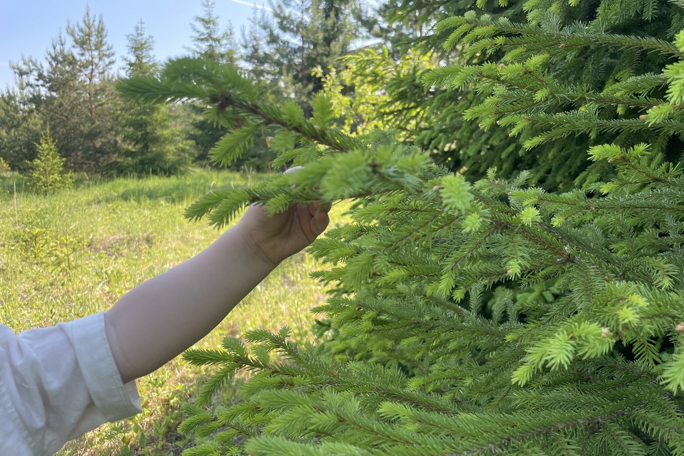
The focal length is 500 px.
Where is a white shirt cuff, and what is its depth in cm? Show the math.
Position in the image: (102, 369)
Edges: (78, 318), (124, 417)
Apparent size = √((124 − 78)² + (417 − 318)²) = 109 px
True size ≈ 10.5 cm
Distance from the camera = focal length × true size / apparent size = 500 × 10.5 / 109 = 48.2 cm
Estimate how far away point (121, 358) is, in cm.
48.7
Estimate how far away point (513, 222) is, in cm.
37.2
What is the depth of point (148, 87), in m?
0.28
